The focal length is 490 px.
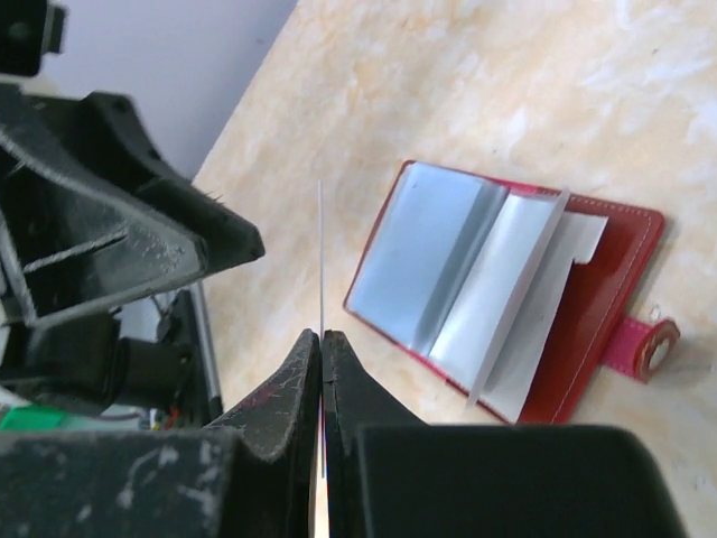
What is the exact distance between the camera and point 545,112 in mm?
247

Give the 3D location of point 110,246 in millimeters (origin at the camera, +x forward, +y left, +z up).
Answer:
(178, 93, 9)

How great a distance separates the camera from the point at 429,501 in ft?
0.10

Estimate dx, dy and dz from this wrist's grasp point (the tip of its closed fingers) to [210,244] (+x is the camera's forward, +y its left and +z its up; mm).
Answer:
(49, 51, 31)

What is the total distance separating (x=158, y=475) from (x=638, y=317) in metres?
0.20

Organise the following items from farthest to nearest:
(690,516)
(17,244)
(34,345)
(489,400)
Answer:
(34,345)
(489,400)
(17,244)
(690,516)

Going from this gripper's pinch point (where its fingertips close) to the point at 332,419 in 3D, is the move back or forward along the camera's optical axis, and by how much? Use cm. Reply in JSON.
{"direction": "back", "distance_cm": 6.7}

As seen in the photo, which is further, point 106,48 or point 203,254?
point 106,48

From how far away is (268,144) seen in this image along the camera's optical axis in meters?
0.48

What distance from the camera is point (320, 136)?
40.6cm

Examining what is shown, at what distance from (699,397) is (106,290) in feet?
0.71

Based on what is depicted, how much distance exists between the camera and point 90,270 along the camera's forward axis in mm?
184

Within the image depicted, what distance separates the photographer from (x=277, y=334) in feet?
1.23

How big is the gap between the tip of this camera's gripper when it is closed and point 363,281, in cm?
14.4

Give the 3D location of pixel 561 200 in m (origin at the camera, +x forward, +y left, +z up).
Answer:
(0.204, -0.084, 0.029)

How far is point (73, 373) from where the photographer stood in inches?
14.26

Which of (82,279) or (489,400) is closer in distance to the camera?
(82,279)

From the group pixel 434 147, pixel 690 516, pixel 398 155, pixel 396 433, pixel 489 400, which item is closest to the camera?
pixel 396 433

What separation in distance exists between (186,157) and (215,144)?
2.53 inches

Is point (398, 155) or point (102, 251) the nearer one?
point (102, 251)

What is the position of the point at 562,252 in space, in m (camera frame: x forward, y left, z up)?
(0.205, -0.085, 0.007)

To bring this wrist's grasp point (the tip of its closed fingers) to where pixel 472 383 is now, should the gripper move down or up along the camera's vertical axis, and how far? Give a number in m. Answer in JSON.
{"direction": "down", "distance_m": 0.031}

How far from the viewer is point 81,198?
18.1 cm

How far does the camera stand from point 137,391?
0.42 meters

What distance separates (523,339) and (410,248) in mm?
84

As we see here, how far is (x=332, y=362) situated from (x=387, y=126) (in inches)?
10.23
